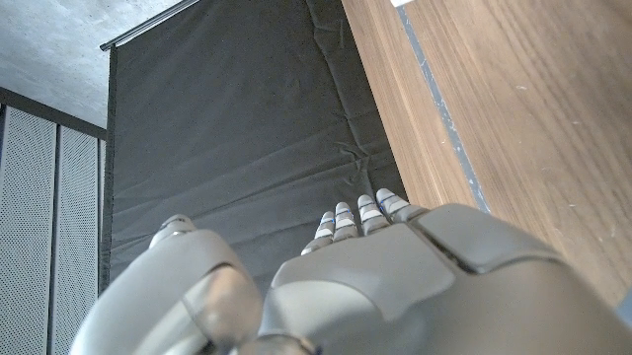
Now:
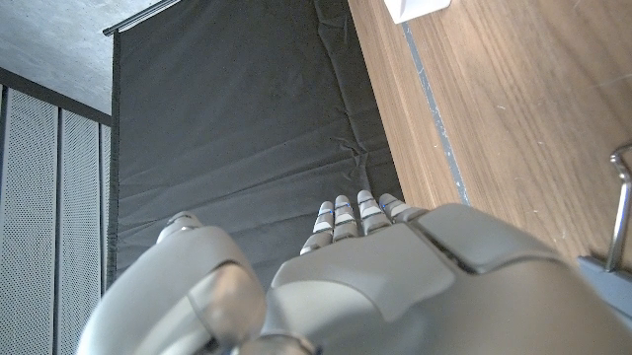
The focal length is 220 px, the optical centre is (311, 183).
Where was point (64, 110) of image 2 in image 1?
[63, 127]
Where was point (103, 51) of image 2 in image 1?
[101, 67]
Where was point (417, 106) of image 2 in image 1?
[420, 101]
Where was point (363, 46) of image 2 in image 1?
[360, 48]
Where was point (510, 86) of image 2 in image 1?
[531, 61]
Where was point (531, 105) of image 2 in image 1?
[561, 78]
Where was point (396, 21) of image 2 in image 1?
[394, 7]
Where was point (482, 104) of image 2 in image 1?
[497, 87]
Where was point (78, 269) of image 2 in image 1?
[74, 288]
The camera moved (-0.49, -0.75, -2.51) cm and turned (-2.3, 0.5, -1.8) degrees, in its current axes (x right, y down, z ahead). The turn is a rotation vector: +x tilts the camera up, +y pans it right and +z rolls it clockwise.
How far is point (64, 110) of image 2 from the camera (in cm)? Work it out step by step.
Same point in image 1: (63, 127)
Lens distortion: small, but non-square pixels can throw off triangulation
Depth by eye ≈ 122.6 cm
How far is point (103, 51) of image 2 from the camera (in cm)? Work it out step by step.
Same point in image 1: (101, 67)
Lens distortion: small, but non-square pixels can throw off triangulation
Depth by eye ≈ 105.2 cm
